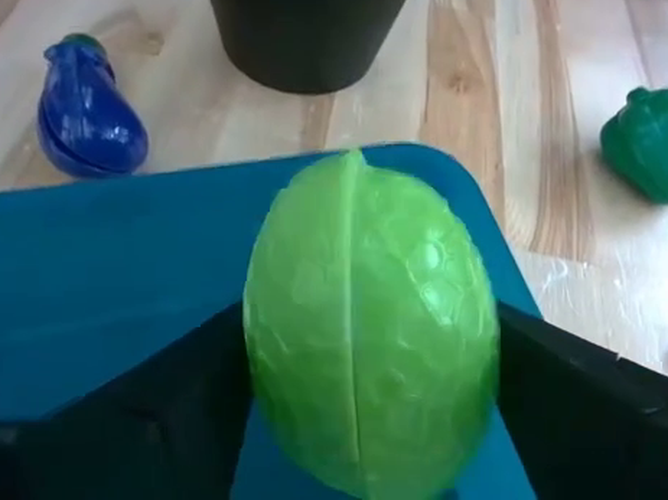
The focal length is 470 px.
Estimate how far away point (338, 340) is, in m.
0.073
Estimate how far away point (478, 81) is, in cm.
25.8
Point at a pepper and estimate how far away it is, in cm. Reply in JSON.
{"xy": [664, 140], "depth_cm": 20.7}
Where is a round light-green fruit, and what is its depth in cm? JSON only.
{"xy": [368, 327], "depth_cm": 7.3}
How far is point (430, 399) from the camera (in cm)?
7.6
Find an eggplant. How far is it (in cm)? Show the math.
Location: (91, 114)
Edges: (39, 134), (119, 93)
Apparent span = sqrt((119 - 39)**2 + (134 - 93)**2) = 90 px
True span ~ 3.2 cm
Distance from the camera = focal length * true span / apparent span = 470 * 3.2 / 90 = 16.7 cm
